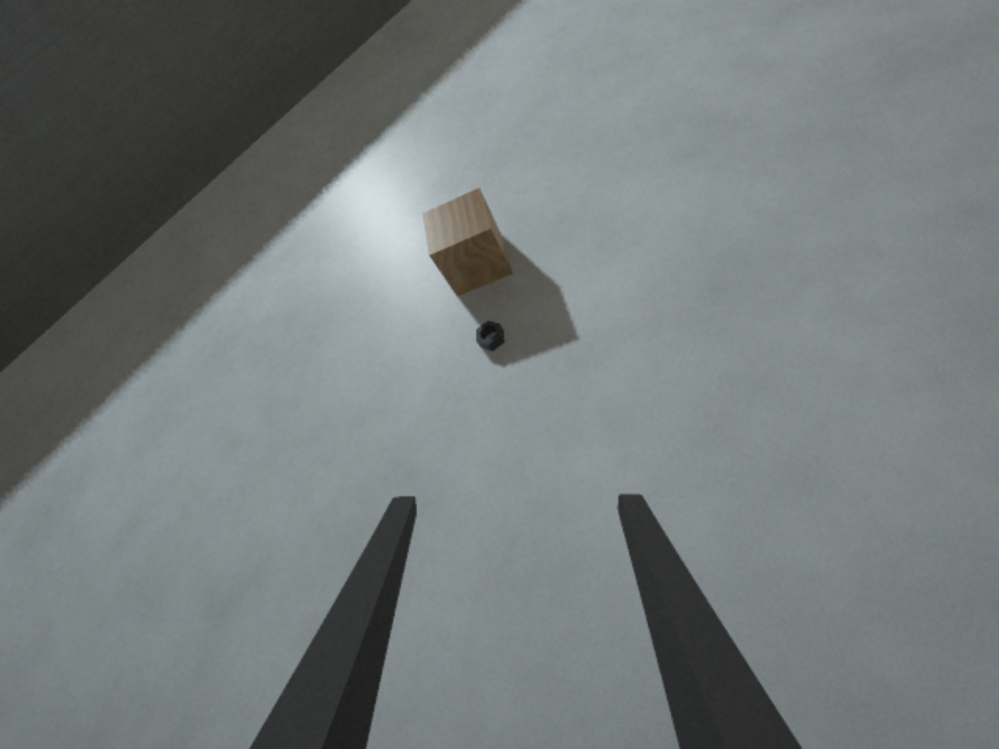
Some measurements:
Is the nut left or right of the gripper, and by how much? Left: 1.4 cm
gripper pushed 7 cm where it points... still short of the nut? Yes
What left/right and up/down correction puts the block dead ahead of the jaws? Left: 2.4 cm, then up: 4.3 cm
Where does the nut lie vertically with respect to the gripper's line of approach, according to the wrist camera? Up: 0.1 cm
Ignoring left-right and up-down, how far ahead of the fingers along the gripper's axis is point (31, 440)? Approx. 18.7 cm
how far left right up down to get on point (659, 348) Right: 6.3 cm, then up: 0.5 cm
